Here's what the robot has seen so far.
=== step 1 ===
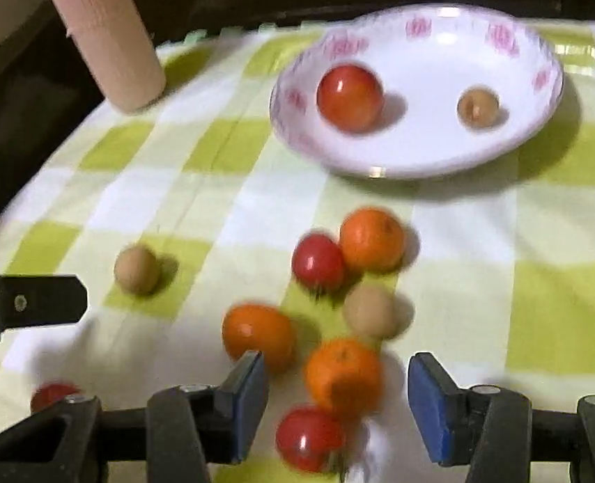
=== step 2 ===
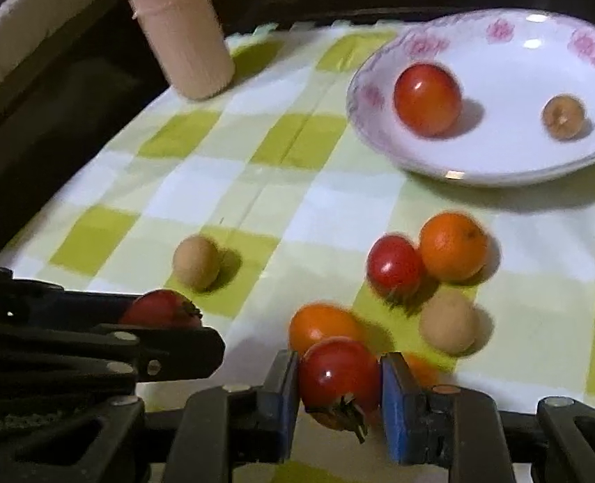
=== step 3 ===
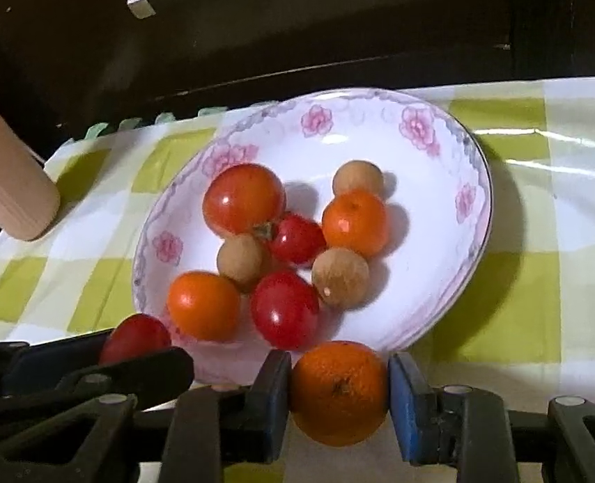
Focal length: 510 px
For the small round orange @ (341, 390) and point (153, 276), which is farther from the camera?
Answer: Point (153, 276).
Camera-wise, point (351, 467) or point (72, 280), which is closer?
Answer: Point (351, 467).
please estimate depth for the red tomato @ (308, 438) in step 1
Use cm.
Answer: Approx. 19.3 centimetres.
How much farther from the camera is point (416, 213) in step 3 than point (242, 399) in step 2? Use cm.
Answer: 14.8 centimetres.
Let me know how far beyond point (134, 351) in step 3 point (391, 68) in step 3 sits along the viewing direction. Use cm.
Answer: Approx. 20.8 centimetres.
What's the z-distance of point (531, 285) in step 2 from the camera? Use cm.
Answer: Approx. 22.2 centimetres.
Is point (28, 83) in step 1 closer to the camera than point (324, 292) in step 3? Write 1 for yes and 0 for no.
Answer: 0
